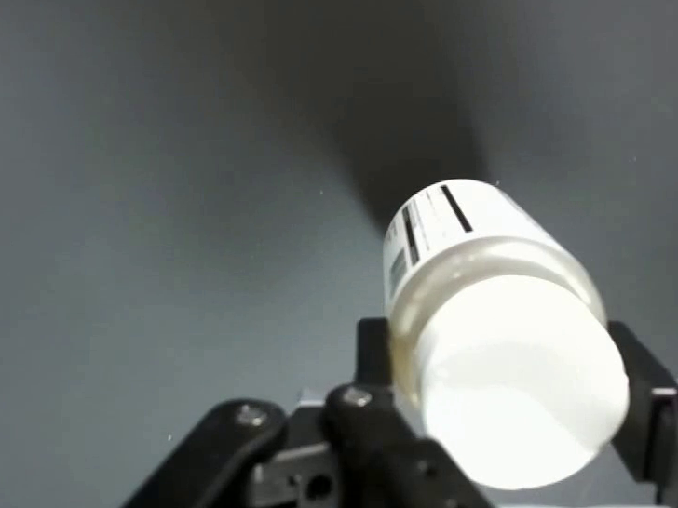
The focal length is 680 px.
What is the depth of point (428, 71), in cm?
25.3
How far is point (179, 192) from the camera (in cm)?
25.9
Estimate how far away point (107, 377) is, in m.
0.279
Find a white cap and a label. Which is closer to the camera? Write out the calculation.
White cap: at (522, 381), depth ≈ 13.8 cm
Label: at (461, 211), depth ≈ 19.0 cm
Compare the depths: 13.8 < 19.0
Closer to the camera: white cap
